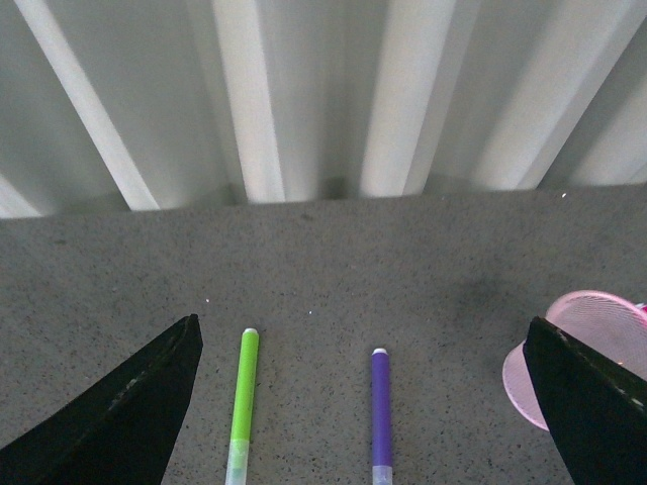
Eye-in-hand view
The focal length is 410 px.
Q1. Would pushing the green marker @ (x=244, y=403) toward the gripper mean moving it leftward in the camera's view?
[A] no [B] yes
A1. [A] no

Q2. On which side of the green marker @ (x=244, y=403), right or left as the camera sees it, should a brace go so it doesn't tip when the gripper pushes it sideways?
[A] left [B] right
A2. [A] left

